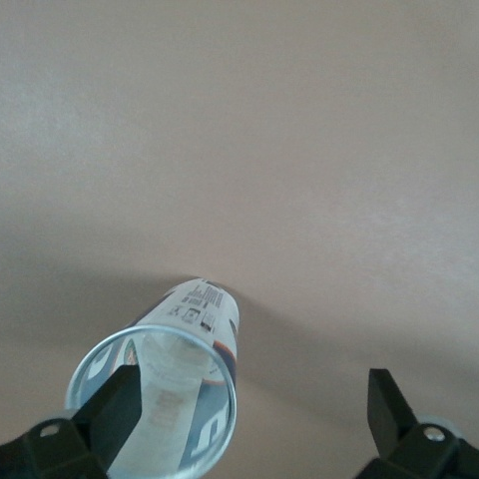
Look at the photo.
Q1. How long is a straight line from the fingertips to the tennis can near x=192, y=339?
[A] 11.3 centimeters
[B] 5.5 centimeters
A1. [B] 5.5 centimeters

